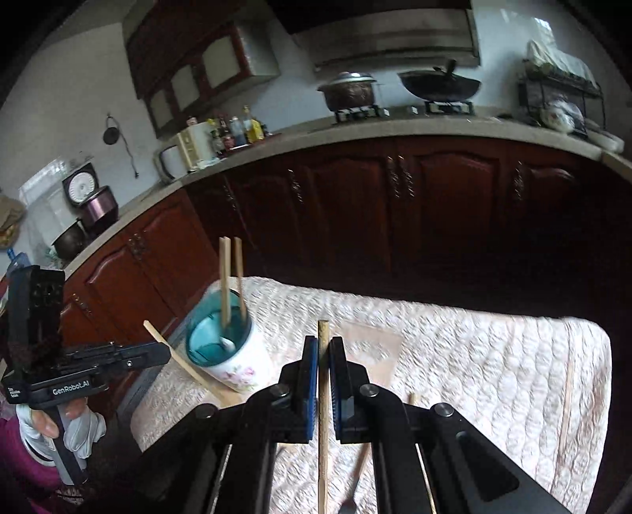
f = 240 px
**Question:** depth from camera for the point at (503, 261)
Answer in meters.
**Answer:** Somewhere near 0.752 m.

**Question:** How far off is the point at (384, 226) from the point at (435, 162), in meters?
**Answer:** About 0.332 m, straight-line.

**Question:** Depth of the point at (157, 220) from the viewer, in meters?
**Answer:** Around 1.110 m.

**Question:** what depth is the point at (384, 226) at
Answer in meters.
**Answer:** Roughly 0.916 m from the viewpoint.

**Question:** farther from camera: the point at (189, 128) or the point at (316, 199)?
**Answer:** It's the point at (189, 128).

**Question:** Estimate the camera's range to the point at (435, 162). Answer in meters.
**Answer:** Its depth is about 0.661 m.

**Question:** What distance separates the point at (217, 364) from the camera, in meters?
**Answer:** The point at (217, 364) sits about 0.299 m away.

**Question:** I want to know how far the point at (189, 128) is from the point at (217, 364). Answer in meters.
**Answer:** Just about 1.522 m.

